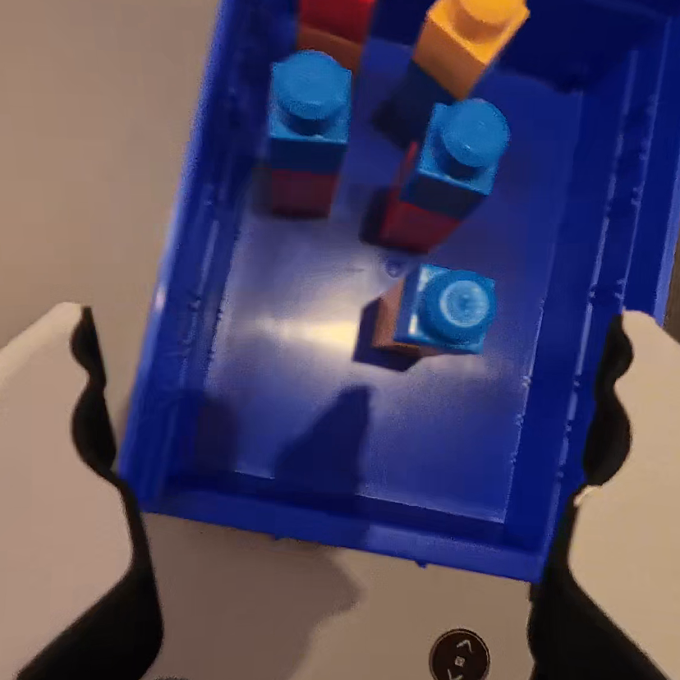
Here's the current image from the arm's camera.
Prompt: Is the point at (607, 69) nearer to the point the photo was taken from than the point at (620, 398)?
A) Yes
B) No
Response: B

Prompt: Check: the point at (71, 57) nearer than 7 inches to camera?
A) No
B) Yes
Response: A

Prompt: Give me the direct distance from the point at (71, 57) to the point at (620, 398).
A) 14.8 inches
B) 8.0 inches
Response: A

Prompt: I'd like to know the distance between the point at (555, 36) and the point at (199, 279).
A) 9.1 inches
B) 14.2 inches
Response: A

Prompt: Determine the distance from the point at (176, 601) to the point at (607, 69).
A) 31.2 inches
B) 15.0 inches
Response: B

